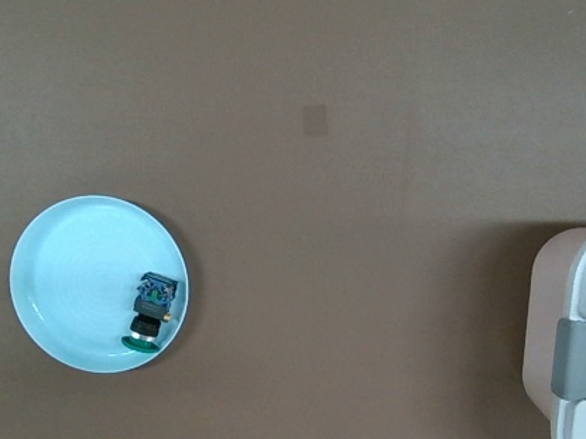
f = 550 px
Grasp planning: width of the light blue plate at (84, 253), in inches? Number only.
7.3

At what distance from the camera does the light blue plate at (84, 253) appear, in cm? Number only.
57.1

